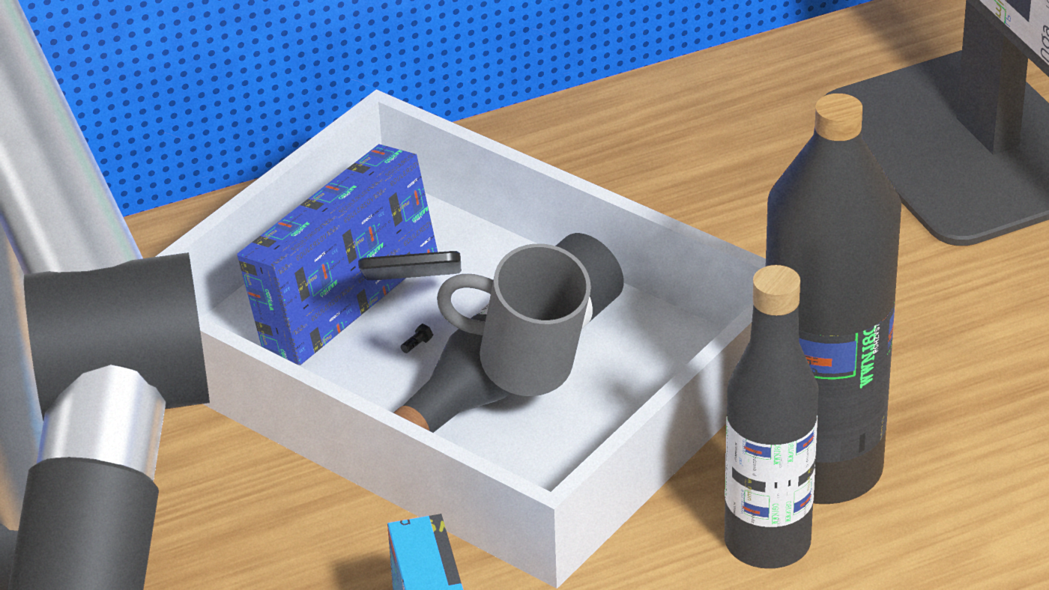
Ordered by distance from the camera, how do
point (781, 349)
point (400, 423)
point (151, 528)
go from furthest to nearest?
point (400, 423) → point (781, 349) → point (151, 528)

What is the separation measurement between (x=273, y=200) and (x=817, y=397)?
1.682 ft

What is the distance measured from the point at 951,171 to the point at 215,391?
617mm

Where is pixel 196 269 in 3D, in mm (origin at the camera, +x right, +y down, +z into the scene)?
(-245, -19, 2168)

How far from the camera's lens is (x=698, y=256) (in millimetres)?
2144

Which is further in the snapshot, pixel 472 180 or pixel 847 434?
pixel 472 180

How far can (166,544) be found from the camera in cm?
201.4

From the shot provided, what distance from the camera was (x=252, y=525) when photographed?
2026 mm

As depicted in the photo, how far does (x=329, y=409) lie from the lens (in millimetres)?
2025

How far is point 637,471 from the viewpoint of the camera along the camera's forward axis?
6.573 feet

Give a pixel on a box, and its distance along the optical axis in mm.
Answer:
(326, 249), 2133 mm

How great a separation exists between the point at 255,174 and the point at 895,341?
0.608 m

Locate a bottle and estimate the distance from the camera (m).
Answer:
[771, 432], 1.898 m

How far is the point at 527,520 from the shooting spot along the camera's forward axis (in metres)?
1.949

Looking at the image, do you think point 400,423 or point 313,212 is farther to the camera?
point 313,212

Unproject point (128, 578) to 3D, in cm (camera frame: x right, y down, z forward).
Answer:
(-18.4, 13.2, 134.8)

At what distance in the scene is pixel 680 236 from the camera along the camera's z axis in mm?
2144

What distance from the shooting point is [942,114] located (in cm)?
235.6

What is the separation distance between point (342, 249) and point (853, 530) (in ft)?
1.432
